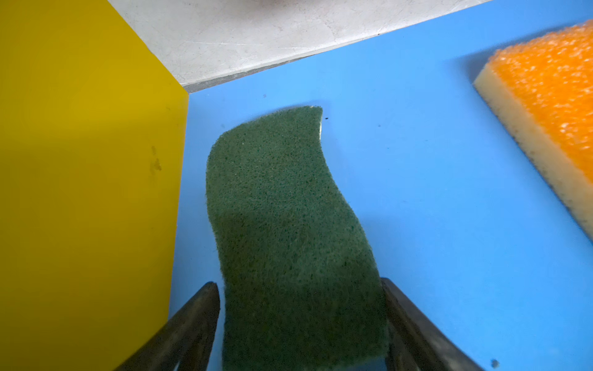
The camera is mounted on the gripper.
distance, fingertips to the orange-topped sponge (centimeters) = 14.8
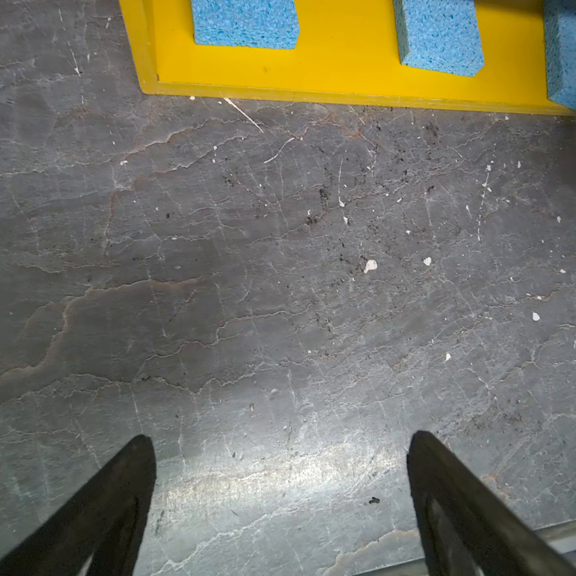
distance, fingertips to the light-blue sponge seen at (435,25) (centimeters) = 33.4
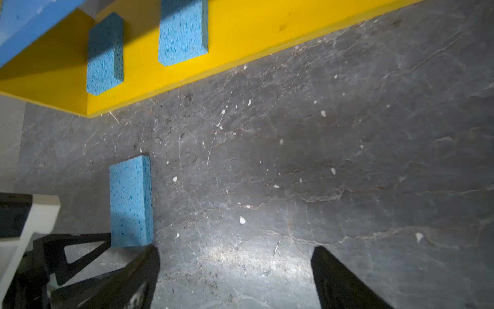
distance, fingertips to the thin light-blue rectangular sponge seen at (184,14) (centimeters) = 27.9
